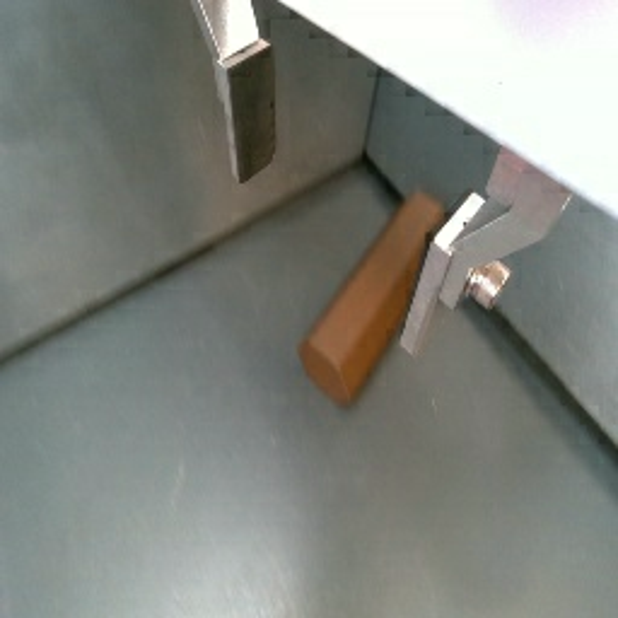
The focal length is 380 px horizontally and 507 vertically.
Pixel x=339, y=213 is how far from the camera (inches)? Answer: 9.8 inches.
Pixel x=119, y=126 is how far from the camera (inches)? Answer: 7.9 inches.
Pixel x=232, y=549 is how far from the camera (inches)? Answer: 6.4 inches.
